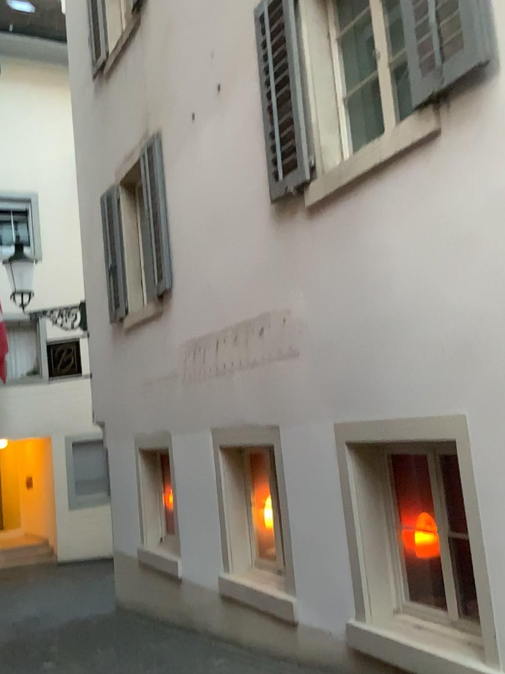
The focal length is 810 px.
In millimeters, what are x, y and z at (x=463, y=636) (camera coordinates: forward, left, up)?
(4071, -1046, -1486)

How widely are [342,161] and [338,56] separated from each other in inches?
27.3

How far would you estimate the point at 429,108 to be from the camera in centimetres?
394

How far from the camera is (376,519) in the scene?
481 centimetres

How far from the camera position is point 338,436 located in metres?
4.88

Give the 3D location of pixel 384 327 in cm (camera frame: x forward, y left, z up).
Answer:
(439, -71, 5)

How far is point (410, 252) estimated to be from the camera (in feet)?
13.6

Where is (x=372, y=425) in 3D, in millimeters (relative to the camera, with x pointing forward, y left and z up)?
(4575, -678, -498)

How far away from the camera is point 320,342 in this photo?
4.92m

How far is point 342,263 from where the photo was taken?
4.69 meters

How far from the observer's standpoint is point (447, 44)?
3713 millimetres

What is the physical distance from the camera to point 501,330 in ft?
11.8

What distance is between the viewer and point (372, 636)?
15.0 ft
